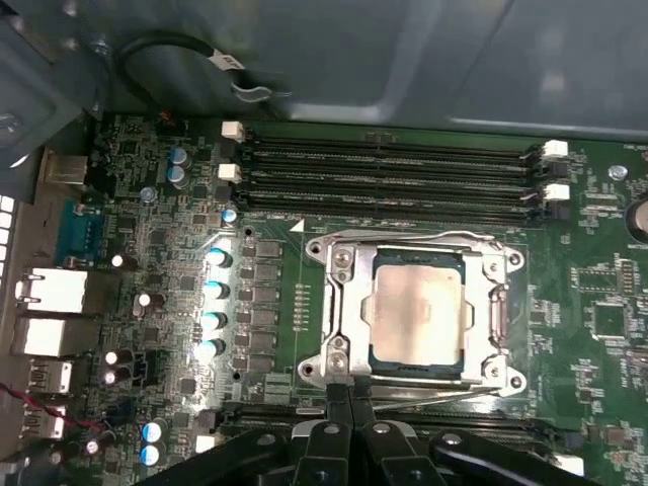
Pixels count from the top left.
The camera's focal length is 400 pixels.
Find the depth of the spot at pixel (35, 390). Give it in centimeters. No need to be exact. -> 16
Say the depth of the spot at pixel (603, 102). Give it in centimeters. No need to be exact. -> 17
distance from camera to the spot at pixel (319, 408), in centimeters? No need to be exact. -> 18
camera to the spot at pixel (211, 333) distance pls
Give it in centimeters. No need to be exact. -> 18
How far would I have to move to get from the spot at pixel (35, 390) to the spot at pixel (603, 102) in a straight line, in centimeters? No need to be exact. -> 27
